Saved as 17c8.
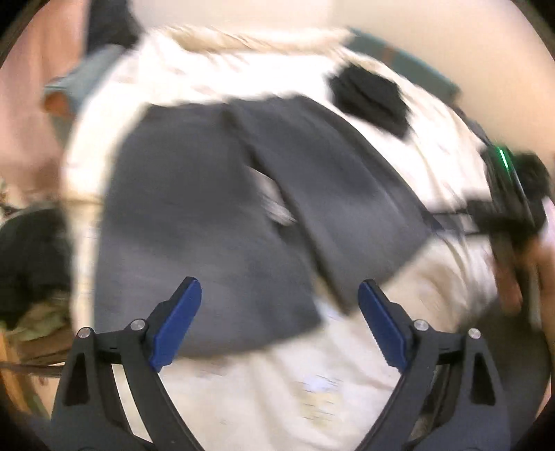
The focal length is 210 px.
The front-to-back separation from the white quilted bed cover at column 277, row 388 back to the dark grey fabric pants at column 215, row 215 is 76 millimetres.
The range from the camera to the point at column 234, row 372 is 185 millimetres.
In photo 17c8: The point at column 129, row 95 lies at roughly 371 millimetres from the camera.
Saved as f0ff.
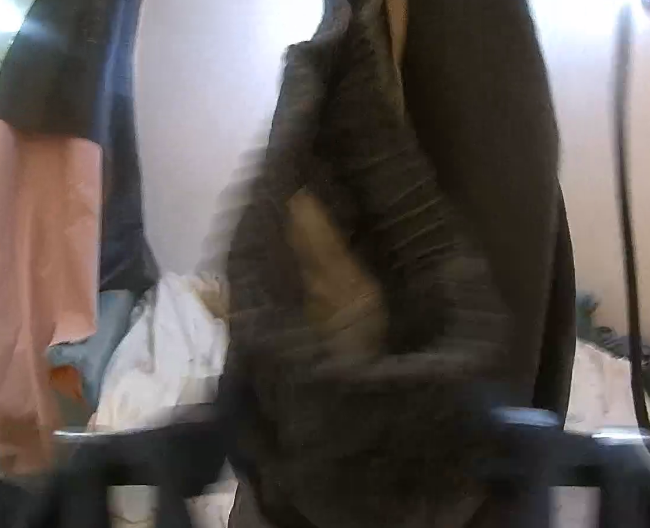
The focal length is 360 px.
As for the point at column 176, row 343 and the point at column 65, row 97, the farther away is the point at column 176, row 343.
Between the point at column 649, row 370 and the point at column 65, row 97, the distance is 1546 millimetres.
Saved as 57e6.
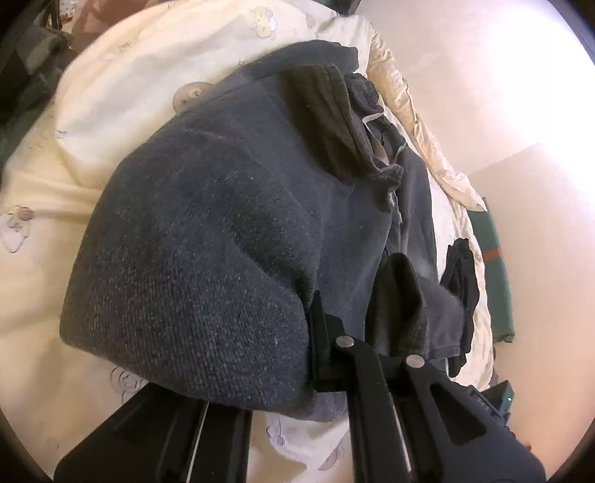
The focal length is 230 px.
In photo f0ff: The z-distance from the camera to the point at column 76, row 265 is 663 millimetres.
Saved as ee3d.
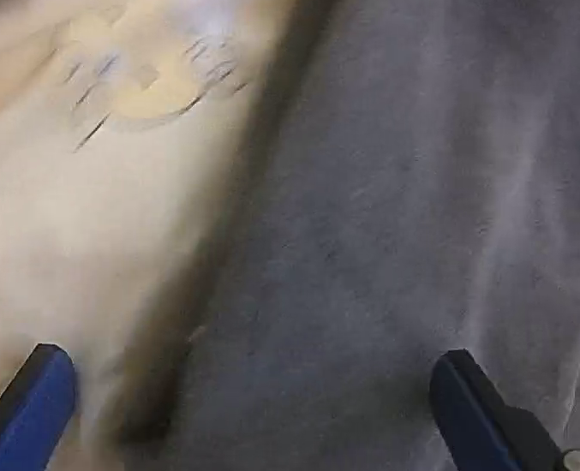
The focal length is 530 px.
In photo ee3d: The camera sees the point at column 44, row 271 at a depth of 108 millimetres.
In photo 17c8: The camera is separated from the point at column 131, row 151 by 284 millimetres.
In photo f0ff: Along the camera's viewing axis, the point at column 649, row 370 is 628 millimetres out.
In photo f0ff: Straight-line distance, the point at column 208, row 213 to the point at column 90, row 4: 1192 millimetres.
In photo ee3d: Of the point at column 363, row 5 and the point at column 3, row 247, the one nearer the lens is the point at column 3, row 247.
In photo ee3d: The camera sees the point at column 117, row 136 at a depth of 118 millimetres.
